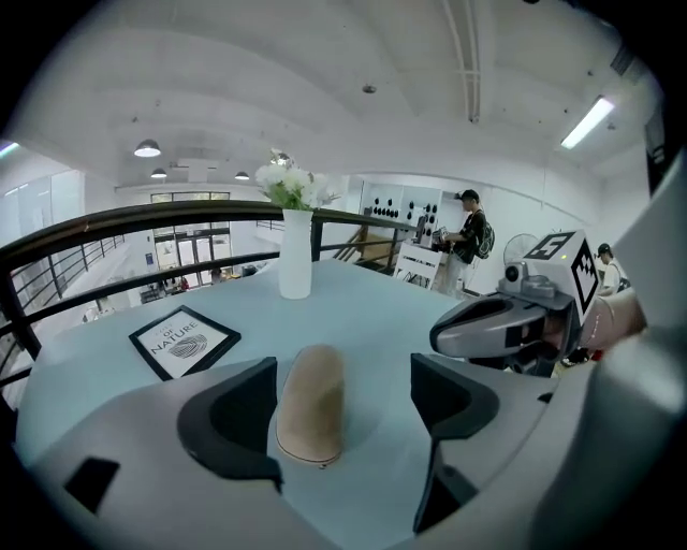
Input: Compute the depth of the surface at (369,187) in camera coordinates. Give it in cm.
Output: 486.8 cm.
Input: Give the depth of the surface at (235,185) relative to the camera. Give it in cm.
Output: 467.6 cm.
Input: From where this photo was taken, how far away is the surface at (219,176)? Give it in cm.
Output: 397.3 cm.
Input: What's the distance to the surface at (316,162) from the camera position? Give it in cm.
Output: 399.2 cm.
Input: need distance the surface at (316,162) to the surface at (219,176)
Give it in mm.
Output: 3205 mm.
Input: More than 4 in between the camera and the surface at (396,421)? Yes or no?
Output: Yes.
